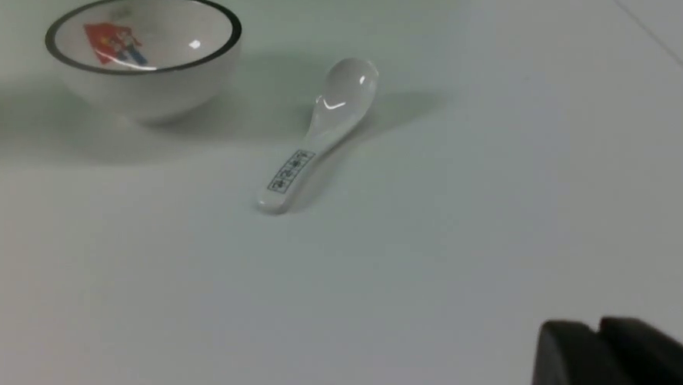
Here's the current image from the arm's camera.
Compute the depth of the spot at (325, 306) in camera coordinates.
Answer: 12.4 in.
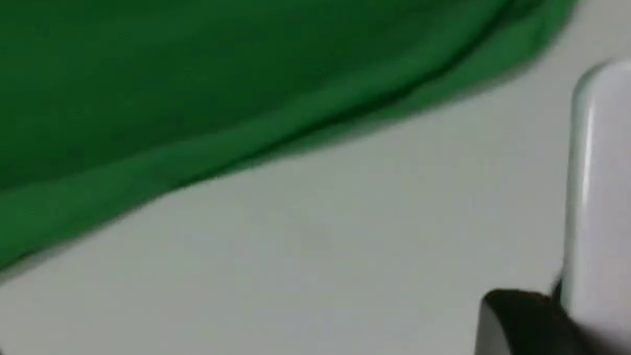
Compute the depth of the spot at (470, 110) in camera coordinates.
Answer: 19.4 in.
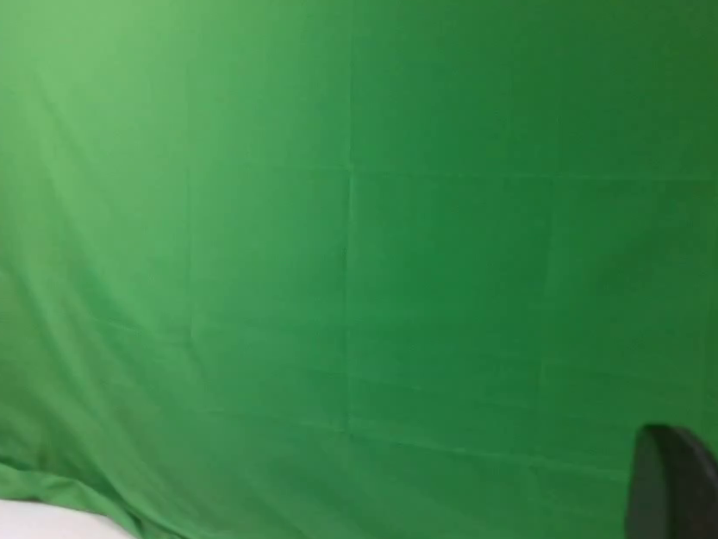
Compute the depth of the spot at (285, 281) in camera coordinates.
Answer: 30.8 in.
